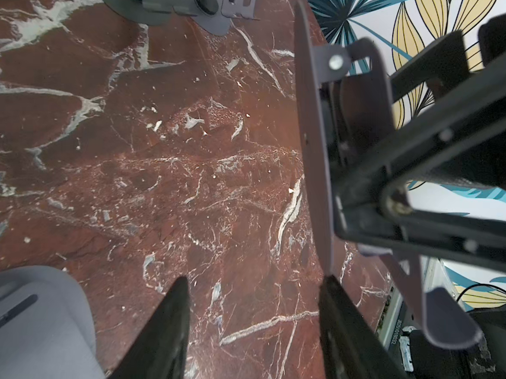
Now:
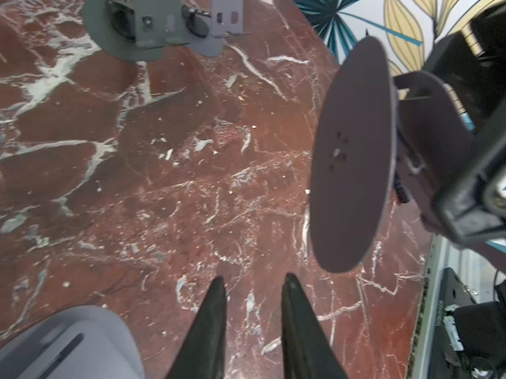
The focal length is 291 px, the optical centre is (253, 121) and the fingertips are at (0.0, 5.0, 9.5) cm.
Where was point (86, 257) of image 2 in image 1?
[53, 215]
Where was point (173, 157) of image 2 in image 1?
[161, 130]
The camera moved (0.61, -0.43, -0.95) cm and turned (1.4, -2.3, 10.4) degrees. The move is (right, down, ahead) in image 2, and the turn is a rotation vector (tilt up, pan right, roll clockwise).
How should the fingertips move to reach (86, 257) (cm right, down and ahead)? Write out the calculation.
Match in image 1: (53, 215)
Lens distortion: small
With the camera's turn undone = (53, 215) rotated by (-1.4, 2.3, -10.4) degrees = (88, 254)
Parallax in y = 254 - 257 = -3 px, too small to triangulate
Depth by eye ≈ 19.2 cm
Right of the camera ≈ -11.0 cm
Down from the camera ≈ 8.4 cm
From the fingertips = (right, down, depth) - fingertips = (-11.0, 8.4, 19.2) - (0.0, 5.0, 9.5) = (-11.0, 3.4, 9.7) cm
Between the fingers? no
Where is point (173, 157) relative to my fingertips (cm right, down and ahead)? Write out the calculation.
Match in image 1: (161, 130)
Lens distortion: small
With the camera's turn undone = (161, 130) rotated by (-1.4, 2.3, -10.4) degrees = (177, 152)
Parallax in y = 152 - 157 = -5 px, too small to triangulate
Depth by eye ≈ 27.1 cm
Right of the camera ≈ -7.4 cm
Down from the camera ≈ 3.2 cm
From the fingertips = (right, down, depth) - fingertips = (-7.4, 3.2, 27.1) - (0.0, 5.0, 9.5) = (-7.4, -1.8, 17.6) cm
Between the fingers? no
